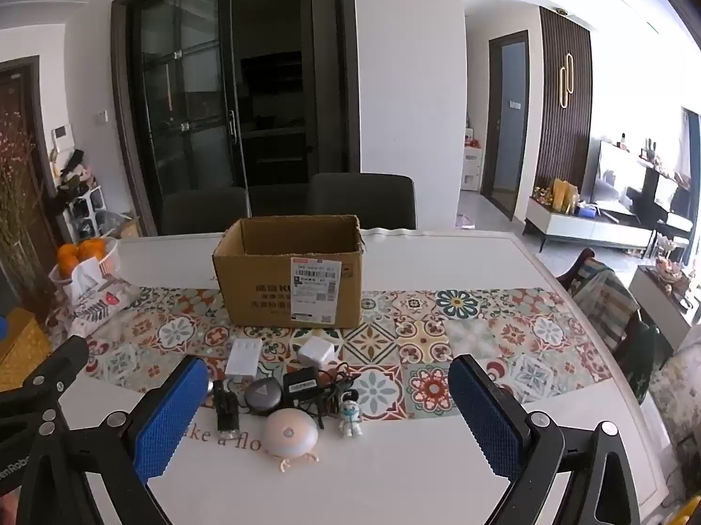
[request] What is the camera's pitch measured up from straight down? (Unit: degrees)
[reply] 58 deg
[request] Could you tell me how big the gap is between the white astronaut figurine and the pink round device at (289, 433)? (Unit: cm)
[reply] 3.1 cm
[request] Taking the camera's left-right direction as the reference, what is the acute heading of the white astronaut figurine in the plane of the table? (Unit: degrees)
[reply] 88 deg
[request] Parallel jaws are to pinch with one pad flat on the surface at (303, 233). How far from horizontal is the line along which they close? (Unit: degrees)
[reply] 3 deg
